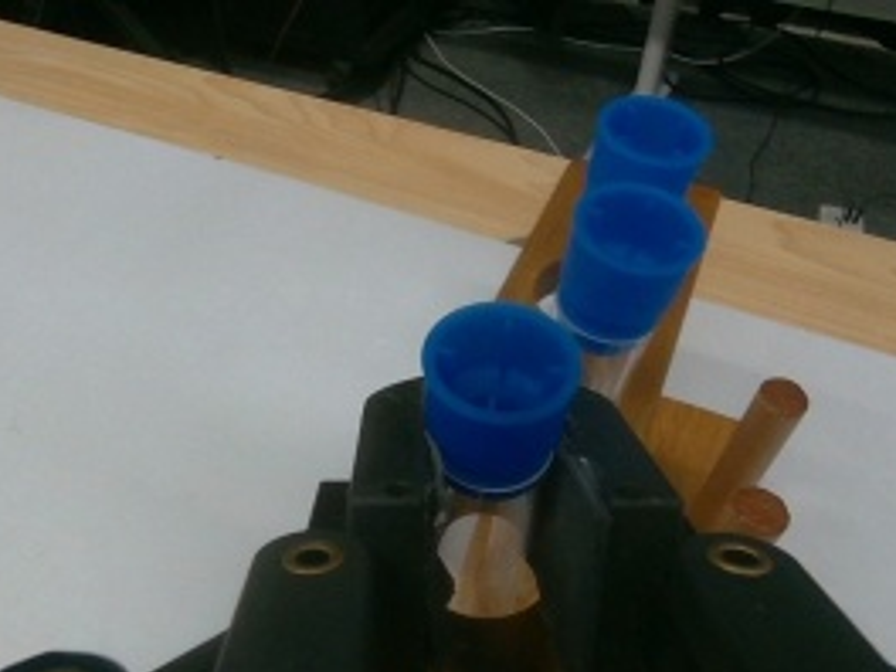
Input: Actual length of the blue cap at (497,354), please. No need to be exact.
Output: The length of the blue cap at (497,354) is about 2 cm.
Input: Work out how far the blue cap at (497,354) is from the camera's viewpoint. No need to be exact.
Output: The camera is separated from the blue cap at (497,354) by 9 cm.
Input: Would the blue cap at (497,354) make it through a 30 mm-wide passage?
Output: Yes
